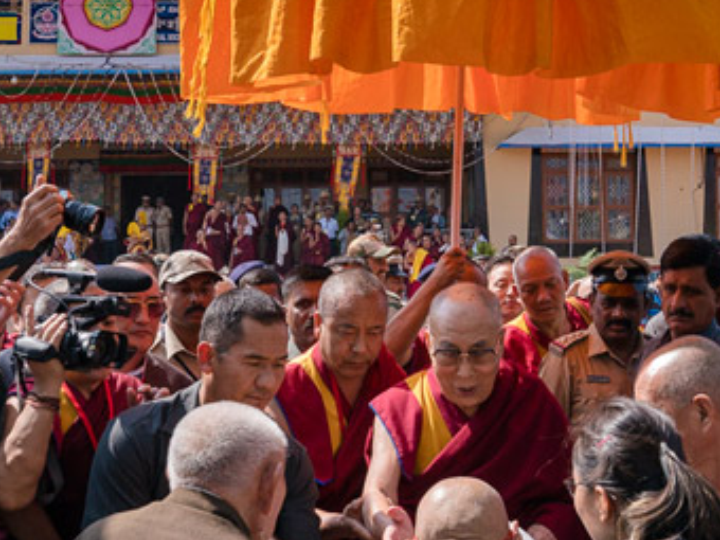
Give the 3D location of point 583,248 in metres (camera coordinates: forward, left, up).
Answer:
(17.35, -4.07, 0.38)

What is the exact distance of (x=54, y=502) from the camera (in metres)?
3.08

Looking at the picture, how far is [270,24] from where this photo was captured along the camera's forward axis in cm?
244

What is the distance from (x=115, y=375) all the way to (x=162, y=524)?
155 centimetres

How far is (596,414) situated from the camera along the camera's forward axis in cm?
220

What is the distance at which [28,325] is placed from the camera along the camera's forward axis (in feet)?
15.0

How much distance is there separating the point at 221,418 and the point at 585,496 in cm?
84

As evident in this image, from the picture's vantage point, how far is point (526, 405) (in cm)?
344

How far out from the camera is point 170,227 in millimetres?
18740

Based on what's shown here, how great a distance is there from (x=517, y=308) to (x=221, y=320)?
9.91ft

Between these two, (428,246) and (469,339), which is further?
(428,246)

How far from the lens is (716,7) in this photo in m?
2.24

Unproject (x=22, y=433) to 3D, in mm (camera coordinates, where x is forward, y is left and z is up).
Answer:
(2735, 917, -445)

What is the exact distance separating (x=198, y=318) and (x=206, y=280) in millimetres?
183

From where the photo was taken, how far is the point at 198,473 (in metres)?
2.15

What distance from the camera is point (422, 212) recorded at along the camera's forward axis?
1749cm

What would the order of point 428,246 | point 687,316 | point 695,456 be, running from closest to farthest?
point 695,456, point 687,316, point 428,246

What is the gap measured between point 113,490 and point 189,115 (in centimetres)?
123

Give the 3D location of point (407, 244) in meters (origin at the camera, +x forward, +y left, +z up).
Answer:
(16.44, -0.82, 0.43)

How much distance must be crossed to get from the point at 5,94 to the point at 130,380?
1587 cm

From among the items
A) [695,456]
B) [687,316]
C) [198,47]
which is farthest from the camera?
[687,316]

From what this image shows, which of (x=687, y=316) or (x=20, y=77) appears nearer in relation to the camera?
(x=687, y=316)
